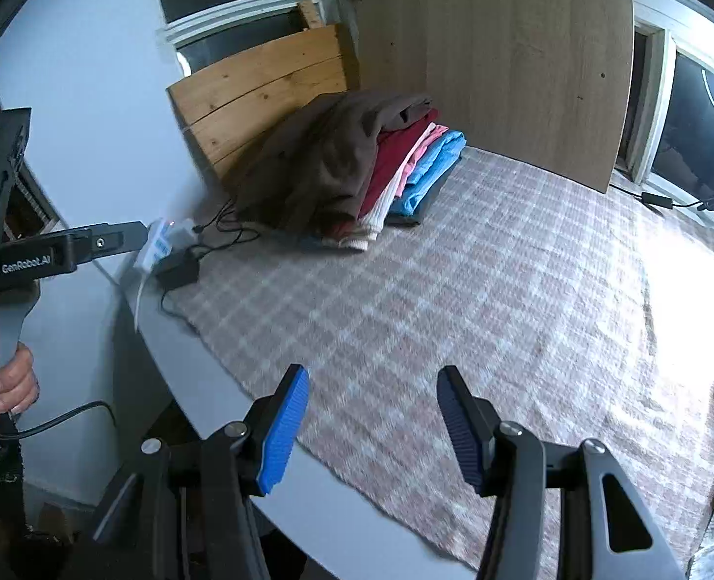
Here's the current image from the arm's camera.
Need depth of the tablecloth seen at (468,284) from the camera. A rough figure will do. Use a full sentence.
The tablecloth seen at (468,284) sits 318 millimetres from the camera.
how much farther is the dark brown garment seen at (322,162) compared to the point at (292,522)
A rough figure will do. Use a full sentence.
Measured from the camera, the dark brown garment seen at (322,162) sits behind the point at (292,522) by 127 millimetres.
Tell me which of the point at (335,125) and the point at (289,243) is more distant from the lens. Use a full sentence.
Between the point at (335,125) and the point at (289,243), the one lying at greater depth is the point at (289,243).
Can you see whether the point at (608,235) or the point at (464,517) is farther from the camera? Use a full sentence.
Of the point at (608,235) and the point at (464,517), the one with the larger depth is the point at (608,235).
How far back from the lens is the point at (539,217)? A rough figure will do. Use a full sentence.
The camera sees the point at (539,217) at a depth of 366 millimetres.
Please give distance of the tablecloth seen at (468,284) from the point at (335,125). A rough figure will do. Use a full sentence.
The Euclidean distance from the tablecloth seen at (468,284) to the point at (335,125) measures 259 millimetres.
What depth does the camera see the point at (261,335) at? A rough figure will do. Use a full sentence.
In camera coordinates, the point at (261,335) has a depth of 325 millimetres.
